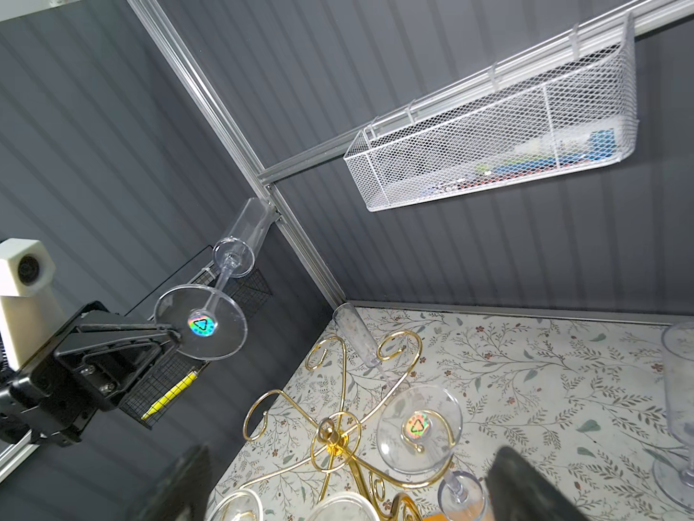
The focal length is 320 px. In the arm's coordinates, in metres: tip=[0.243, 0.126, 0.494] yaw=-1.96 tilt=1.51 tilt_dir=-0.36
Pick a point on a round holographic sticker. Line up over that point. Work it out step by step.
Round holographic sticker: at (201, 325)
Spot straight below the gripper: below the picture
Offset right in the picture ≈ -0.140 m
Offset up in the picture ≈ 0.156 m
Picture right, in the arm's axes = (cos(yaw), sin(yaw)) = (cos(-1.96), sin(-1.96)) = (-0.379, -0.925)
Picture up, in the arm's axes = (-sin(yaw), cos(yaw)) = (0.925, -0.379)
Move = offset right × picture right + offset up × picture up = -0.140 × (-0.379, -0.925) + 0.156 × (0.925, -0.379) = (0.197, 0.070) m
Goal = tip + move = (0.243, 0.126) + (0.197, 0.070) = (0.440, 0.196) m
Distance to move = √(0.197² + 0.070²) = 0.209 m
Lined up already (within 0.02 m)? 0.209 ≥ 0.02, so no
